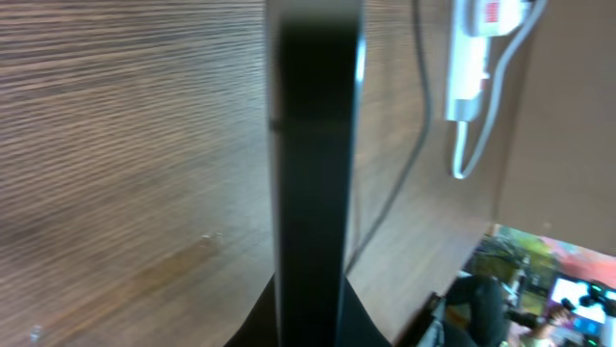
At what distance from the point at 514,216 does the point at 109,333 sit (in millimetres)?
872

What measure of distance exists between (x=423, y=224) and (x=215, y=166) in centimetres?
33.9

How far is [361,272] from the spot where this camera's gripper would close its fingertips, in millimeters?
248

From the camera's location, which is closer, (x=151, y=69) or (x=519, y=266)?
(x=151, y=69)

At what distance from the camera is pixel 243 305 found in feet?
0.691

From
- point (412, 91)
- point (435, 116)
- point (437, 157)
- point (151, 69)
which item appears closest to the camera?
point (151, 69)

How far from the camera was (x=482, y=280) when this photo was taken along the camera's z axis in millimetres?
1601

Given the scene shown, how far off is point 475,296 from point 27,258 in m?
1.839

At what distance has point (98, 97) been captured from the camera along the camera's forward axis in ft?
0.406

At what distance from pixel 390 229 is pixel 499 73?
354mm

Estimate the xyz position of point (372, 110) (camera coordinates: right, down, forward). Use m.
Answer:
(0.055, -0.055, 0.267)

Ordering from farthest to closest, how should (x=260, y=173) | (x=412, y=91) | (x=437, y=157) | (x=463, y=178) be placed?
(x=463, y=178) > (x=437, y=157) > (x=412, y=91) > (x=260, y=173)

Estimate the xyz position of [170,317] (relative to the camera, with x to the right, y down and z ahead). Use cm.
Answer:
(-7.7, 8.0, 17.3)

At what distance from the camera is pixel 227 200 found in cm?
18.1

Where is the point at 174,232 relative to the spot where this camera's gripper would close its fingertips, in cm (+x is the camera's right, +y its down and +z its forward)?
(-6.9, -0.4, 6.7)

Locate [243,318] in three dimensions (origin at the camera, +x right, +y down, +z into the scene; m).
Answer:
(-0.045, 0.099, 0.215)

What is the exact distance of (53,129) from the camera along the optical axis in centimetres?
11.6

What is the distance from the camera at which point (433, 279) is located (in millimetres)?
531

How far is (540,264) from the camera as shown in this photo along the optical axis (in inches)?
78.29

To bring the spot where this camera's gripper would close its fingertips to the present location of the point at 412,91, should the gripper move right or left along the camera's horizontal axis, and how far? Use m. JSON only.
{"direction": "right", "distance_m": 0.104}

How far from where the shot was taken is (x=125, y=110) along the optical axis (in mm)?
132

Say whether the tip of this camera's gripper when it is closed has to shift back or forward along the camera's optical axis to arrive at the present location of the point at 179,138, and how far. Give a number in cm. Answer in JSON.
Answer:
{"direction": "forward", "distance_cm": 5.6}

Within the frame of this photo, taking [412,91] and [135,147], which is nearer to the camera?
[135,147]

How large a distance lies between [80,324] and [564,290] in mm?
2482

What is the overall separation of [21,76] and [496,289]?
75.04 inches

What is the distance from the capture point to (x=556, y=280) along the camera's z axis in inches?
75.16

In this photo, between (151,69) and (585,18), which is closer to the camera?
(151,69)
